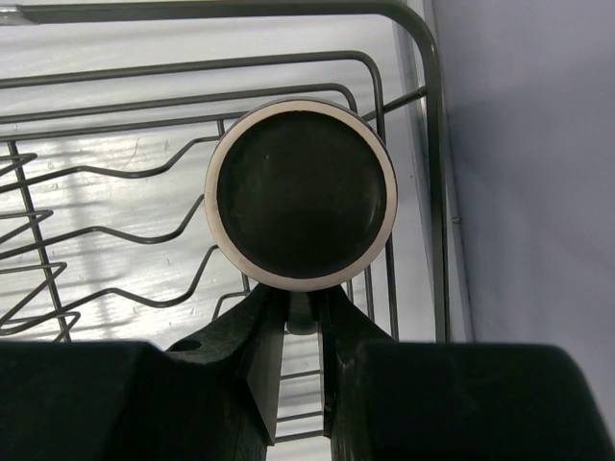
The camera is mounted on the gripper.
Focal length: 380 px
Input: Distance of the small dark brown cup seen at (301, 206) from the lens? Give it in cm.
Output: 9.9 cm
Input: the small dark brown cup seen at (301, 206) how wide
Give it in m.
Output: 0.049 m
